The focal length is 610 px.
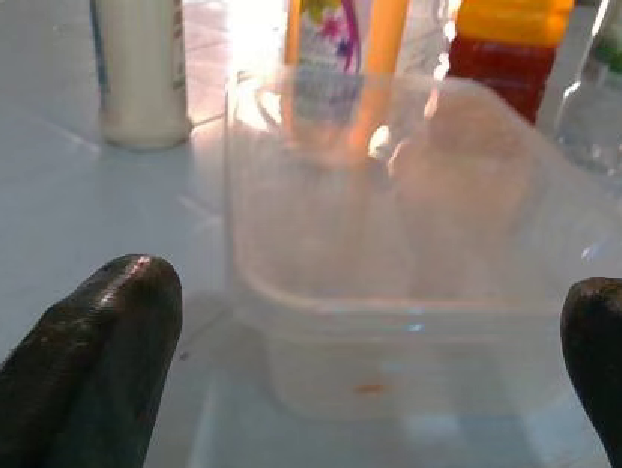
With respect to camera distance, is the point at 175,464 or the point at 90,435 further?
the point at 175,464

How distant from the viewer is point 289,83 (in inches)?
10.62

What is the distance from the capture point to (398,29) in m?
0.285

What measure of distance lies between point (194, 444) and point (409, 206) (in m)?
0.132

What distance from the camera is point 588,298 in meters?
0.093

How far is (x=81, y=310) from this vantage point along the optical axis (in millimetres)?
77

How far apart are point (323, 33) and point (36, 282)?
15.7 centimetres

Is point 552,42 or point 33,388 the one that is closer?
point 33,388

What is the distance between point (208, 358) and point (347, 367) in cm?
4.8

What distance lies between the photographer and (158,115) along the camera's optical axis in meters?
0.291

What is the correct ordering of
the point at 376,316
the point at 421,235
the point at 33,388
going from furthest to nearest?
the point at 421,235 → the point at 376,316 → the point at 33,388

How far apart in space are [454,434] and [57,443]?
0.124 meters

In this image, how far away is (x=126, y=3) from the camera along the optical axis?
0.868ft

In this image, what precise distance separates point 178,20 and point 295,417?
19.6cm

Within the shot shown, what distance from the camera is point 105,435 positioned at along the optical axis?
70mm

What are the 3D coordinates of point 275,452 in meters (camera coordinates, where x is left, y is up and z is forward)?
(0.009, -0.055, 0.151)

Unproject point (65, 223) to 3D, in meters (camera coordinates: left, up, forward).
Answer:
(0.095, 0.004, 0.240)

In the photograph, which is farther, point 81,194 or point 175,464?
point 81,194

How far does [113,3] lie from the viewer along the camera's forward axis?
0.264 m

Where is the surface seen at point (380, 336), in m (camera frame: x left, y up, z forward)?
(-0.015, -0.022, 0.127)

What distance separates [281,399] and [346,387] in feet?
0.068

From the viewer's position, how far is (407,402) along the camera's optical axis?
0.163 meters

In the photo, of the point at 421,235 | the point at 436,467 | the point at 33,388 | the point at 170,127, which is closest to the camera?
the point at 33,388
